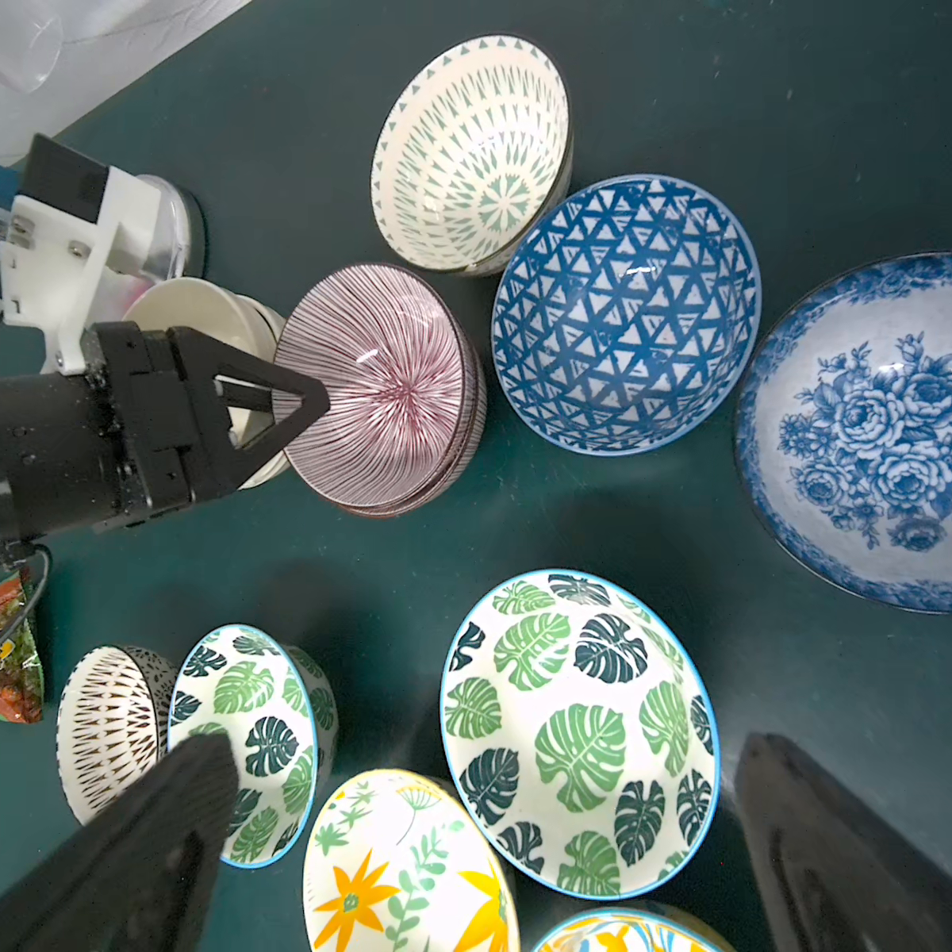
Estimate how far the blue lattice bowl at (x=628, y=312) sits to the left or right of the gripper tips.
Best guess: 7.4 cm right.
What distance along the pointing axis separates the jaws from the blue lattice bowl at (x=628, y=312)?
Roughly 20.3 cm.
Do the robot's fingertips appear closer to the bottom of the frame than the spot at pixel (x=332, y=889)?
No.
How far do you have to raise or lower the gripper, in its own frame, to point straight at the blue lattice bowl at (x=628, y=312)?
3.6 cm up relative to the gripper axis.
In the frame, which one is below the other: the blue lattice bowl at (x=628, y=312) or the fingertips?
In the frame, the fingertips are below the blue lattice bowl at (x=628, y=312).
